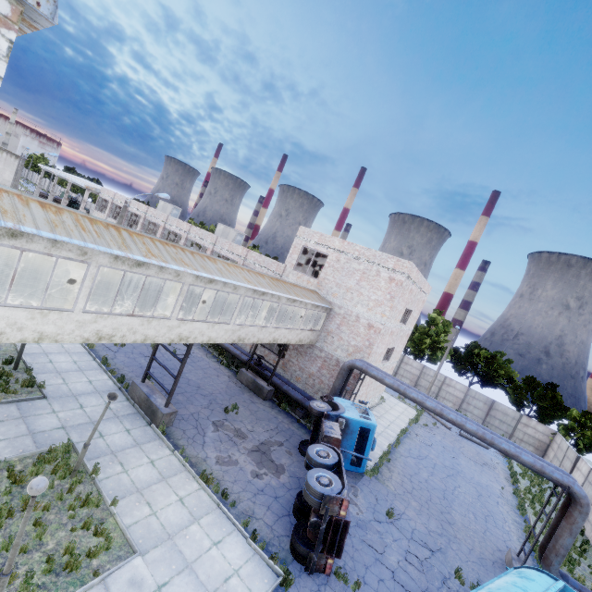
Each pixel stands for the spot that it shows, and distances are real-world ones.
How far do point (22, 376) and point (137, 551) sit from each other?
9.75 metres

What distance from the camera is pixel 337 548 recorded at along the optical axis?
384 inches

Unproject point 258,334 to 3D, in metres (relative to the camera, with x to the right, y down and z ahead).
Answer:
(-2.03, 2.08, 16.05)

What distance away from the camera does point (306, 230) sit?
24.2 m

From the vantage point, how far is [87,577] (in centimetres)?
742

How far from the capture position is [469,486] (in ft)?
67.2

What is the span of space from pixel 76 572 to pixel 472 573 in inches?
589

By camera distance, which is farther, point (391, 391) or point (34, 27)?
point (391, 391)

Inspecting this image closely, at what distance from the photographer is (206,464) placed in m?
12.6

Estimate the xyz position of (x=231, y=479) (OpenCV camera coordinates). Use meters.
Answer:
(-2.69, 7.67, 12.37)

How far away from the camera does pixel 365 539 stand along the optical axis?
12211 mm

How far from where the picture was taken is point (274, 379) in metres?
21.3

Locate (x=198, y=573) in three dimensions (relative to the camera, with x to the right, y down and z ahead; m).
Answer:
(-2.81, 7.98, 8.53)

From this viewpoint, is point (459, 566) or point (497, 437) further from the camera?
point (497, 437)

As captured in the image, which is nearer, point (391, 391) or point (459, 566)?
point (459, 566)

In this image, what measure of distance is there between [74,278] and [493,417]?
4404 centimetres

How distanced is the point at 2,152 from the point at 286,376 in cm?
7783

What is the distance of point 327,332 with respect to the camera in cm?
2197

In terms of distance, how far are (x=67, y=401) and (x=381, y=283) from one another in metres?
18.4

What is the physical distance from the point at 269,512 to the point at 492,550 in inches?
479

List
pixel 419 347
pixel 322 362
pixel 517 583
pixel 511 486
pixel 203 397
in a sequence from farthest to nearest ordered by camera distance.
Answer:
pixel 419 347 → pixel 511 486 → pixel 322 362 → pixel 203 397 → pixel 517 583

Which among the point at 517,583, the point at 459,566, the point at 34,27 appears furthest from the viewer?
the point at 459,566

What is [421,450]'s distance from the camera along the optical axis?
74.8 feet
